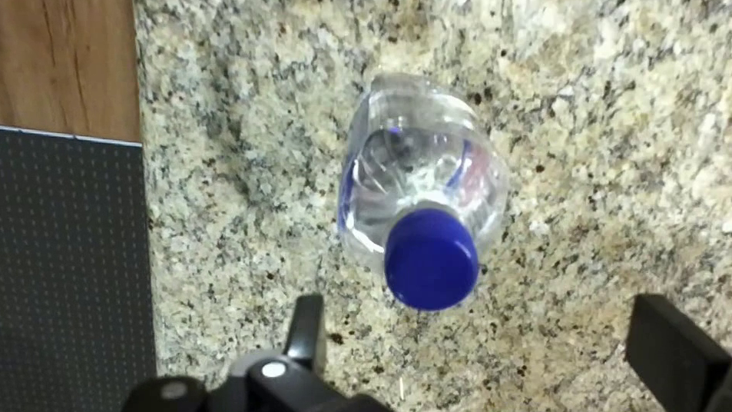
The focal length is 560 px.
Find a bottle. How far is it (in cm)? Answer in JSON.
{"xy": [425, 186], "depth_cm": 20.0}
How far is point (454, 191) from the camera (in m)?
0.201
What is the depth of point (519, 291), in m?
0.390
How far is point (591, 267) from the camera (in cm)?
38.0
